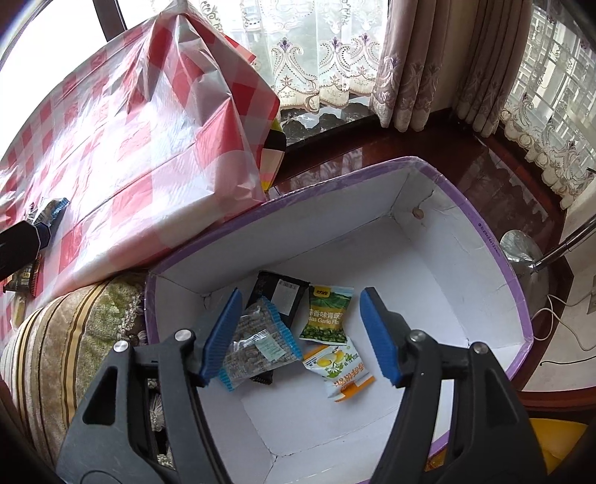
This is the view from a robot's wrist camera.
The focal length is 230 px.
Input: From the camera's point of view, which is nearer: the spot at pixel <260, 137> or the spot at pixel <207, 87>?
Output: spot at pixel <207, 87>
Input: Which lies at a shorter distance from the camera: the spot at pixel <117, 324> or the spot at pixel <415, 225>?
Output: spot at pixel <117, 324>
Input: If I'm looking through this camera, how far away is the spot at pixel <376, 337>? I need it in cm. Roughly is fine. Just the number.
Output: 9
Input: Tell me which of the spot at pixel <388, 326> and the spot at pixel <422, 241> is more distant from the lens.
Output: spot at pixel <422, 241>
